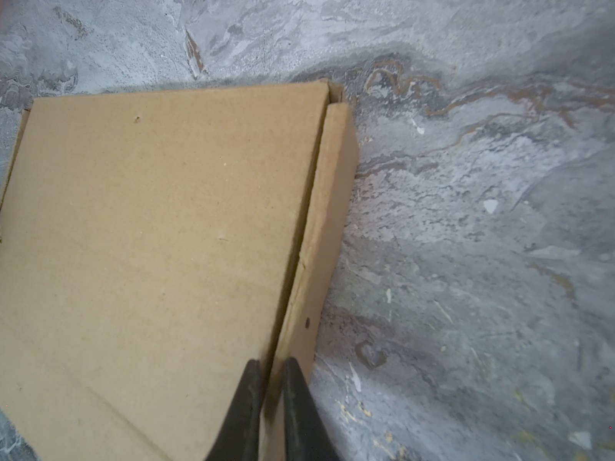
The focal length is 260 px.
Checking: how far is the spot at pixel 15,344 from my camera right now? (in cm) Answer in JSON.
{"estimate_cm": 15.3}
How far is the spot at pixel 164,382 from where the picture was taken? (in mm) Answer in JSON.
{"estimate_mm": 110}
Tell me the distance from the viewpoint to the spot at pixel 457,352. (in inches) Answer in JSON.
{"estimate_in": 4.9}
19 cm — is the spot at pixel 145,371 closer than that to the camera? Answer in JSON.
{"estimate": true}
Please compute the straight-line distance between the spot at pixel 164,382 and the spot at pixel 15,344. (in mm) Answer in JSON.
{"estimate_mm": 144}
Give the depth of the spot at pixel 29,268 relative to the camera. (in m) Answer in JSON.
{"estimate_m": 0.159}
